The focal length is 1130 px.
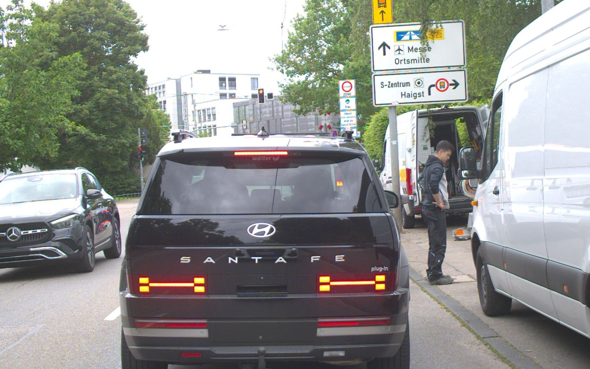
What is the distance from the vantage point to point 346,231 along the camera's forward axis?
669 cm

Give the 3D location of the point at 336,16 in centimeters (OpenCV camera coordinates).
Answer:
(236, -946, 6407)

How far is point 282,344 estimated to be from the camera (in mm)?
6670

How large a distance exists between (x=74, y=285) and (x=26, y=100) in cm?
2300

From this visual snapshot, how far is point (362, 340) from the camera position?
6.67 meters

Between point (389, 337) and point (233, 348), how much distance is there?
3.03ft

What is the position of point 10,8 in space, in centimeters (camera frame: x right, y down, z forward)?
(-908, -559, 3622)

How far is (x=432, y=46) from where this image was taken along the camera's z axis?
78.5 feet

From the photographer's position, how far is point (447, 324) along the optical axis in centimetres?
1094

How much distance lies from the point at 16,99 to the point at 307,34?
104 feet

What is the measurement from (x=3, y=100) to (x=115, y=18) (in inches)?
1088

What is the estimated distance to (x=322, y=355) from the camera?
6678 millimetres

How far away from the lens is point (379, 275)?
258 inches

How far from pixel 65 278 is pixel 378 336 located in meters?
10.4

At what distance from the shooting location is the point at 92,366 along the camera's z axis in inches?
344

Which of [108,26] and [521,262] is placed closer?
[521,262]

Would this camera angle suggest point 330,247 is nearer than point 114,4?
Yes

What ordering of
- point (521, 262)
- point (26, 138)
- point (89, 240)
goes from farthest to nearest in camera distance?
point (26, 138) → point (89, 240) → point (521, 262)

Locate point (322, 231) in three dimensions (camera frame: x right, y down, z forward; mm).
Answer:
(162, 275, 6645)

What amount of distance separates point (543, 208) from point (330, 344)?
239cm

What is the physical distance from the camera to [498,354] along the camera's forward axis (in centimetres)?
909

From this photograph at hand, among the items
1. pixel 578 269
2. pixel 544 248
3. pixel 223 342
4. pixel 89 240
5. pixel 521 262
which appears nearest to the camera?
pixel 223 342

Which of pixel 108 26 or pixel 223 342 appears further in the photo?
pixel 108 26
